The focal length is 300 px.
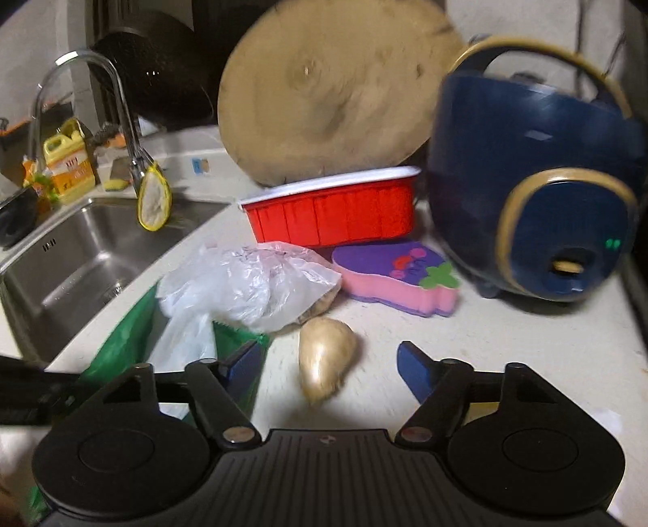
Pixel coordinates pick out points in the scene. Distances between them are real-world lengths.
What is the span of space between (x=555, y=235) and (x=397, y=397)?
5.93 inches

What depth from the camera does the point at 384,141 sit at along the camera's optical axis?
0.330 meters

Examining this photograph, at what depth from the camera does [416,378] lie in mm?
101

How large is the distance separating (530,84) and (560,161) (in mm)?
53

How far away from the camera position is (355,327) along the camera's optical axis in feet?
0.771

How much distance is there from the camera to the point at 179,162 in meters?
0.589

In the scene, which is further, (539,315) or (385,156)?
(385,156)

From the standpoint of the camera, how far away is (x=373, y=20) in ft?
0.898

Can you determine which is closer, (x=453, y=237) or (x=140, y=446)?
(x=140, y=446)

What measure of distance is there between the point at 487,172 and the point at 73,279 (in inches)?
40.06

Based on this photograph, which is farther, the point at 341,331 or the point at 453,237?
the point at 453,237

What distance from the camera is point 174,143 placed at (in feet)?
1.907

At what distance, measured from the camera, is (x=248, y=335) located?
0.216m

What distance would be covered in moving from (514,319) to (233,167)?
52.3 cm

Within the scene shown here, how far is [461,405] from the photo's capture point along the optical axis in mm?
68

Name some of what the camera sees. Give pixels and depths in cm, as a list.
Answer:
- red ribbed plastic tub [332, 211]: 25.4 cm

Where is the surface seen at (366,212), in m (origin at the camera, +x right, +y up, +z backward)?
(0.033, 0.052, -0.250)

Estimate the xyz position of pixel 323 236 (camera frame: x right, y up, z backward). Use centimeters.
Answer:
(-0.4, 3.3, -26.7)
